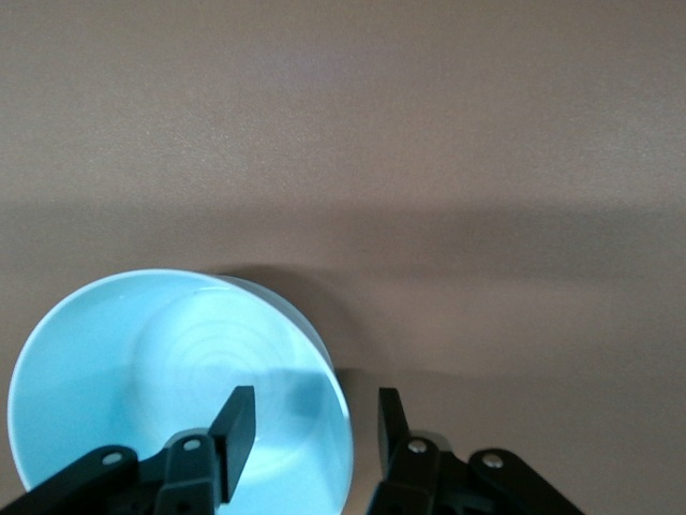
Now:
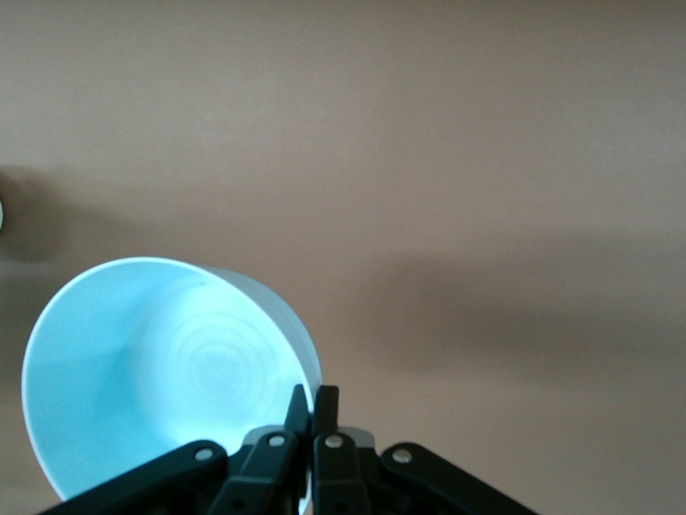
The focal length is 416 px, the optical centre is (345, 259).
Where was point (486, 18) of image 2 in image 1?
out of view
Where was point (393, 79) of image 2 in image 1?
[420, 96]
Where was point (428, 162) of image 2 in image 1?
[508, 295]
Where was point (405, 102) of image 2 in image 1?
[451, 151]
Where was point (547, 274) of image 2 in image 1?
out of view
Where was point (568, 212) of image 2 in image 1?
out of view
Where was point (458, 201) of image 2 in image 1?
[580, 383]
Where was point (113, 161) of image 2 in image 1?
out of view
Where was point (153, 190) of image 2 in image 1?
out of view
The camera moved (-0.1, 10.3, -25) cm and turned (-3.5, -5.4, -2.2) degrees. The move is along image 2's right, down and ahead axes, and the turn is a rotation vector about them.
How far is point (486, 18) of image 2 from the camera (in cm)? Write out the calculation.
Match in image 1: out of view, so can't triangulate
Estimated depth ≈ 37.7 cm
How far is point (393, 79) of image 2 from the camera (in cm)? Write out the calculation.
Match in image 1: (420, 96)
Lens distortion: small
Corrected for the turn = (420, 96) rotated by (3.5, 5.4, 2.2) degrees = (471, 66)
Parallax in x = 471 - 393 = 78 px
Pixels from centre = 471 - 345 = 126 px
Depth = (focal length * move right - pixels from centre * move ahead) / parallax = (416 * (-0.1) - 126 * (-25)) / 78 = (-41.6 - (-3150)) / 78 = 3108.4 / 78 = 39.9 cm
